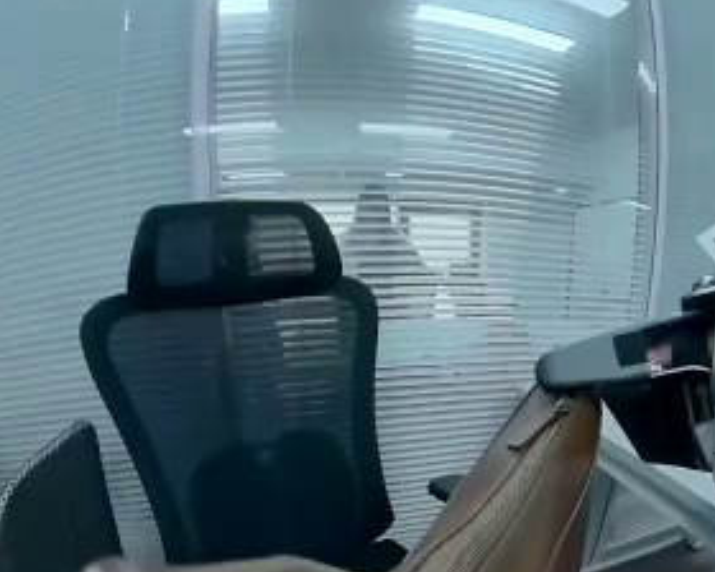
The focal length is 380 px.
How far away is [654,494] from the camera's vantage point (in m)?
0.41

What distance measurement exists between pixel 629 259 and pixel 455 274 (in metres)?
0.52

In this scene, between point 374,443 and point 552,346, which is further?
point 552,346

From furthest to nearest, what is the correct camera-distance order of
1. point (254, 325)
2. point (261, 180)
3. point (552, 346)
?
point (552, 346), point (261, 180), point (254, 325)

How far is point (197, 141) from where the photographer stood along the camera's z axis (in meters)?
0.77

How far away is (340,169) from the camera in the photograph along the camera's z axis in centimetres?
81.7

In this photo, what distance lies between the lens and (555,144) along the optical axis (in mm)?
884

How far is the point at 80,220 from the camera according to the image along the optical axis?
74.0cm

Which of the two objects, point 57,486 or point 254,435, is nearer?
point 57,486

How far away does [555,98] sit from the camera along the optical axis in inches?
34.65

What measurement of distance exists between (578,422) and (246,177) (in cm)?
75.4

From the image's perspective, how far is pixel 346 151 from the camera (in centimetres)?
81.7

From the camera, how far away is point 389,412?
2.752 ft

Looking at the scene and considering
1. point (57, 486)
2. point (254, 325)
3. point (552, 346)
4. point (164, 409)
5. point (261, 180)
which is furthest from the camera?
point (552, 346)

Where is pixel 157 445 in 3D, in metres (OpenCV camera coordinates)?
(-0.340, 0.242, 0.572)

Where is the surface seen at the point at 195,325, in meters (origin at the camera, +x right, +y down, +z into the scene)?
(-0.275, 0.057, 0.648)

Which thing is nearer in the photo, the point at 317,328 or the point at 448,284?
the point at 317,328

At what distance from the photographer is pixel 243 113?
2.579 feet

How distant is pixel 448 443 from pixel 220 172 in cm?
77.9

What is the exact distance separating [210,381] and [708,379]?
2.170 ft

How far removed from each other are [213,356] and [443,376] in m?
0.50

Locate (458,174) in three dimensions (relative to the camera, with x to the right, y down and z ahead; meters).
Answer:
(0.212, -0.248, 0.853)

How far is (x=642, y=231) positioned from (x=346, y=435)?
37.15 inches
